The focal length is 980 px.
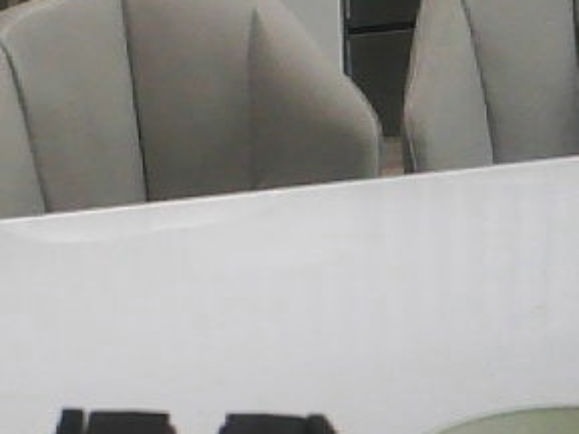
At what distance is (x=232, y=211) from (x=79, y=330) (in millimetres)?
238

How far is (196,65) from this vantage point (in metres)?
1.14

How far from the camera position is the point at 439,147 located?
3.666 ft

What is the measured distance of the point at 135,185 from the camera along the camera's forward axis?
3.773ft

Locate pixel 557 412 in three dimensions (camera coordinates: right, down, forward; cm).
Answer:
(11.9, 8.7, 45.1)

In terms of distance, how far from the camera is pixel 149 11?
1147 mm

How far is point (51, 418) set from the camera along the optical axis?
0.52 meters

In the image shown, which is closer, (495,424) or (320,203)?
(495,424)

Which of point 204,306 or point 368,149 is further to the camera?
point 368,149

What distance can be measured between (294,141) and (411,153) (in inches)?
5.07

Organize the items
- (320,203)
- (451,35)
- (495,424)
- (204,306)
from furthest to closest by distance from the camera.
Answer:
(451,35) > (320,203) > (204,306) > (495,424)

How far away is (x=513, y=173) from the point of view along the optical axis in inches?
34.96

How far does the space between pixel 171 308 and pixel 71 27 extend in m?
0.57

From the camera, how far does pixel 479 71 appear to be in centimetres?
118.5

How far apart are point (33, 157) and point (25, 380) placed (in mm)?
558

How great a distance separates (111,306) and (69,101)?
0.50m

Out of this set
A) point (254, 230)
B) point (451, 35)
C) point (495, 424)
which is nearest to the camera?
point (495, 424)

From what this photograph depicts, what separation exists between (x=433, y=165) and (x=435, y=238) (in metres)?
0.37

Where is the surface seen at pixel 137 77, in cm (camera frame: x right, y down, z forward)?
(-17.8, -16.4, 115.0)

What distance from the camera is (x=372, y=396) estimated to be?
529 mm

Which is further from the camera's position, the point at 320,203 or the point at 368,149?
the point at 368,149

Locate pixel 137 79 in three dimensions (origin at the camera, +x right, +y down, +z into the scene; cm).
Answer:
(-17.8, -16.2, 115.0)

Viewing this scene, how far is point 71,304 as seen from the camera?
0.67 metres
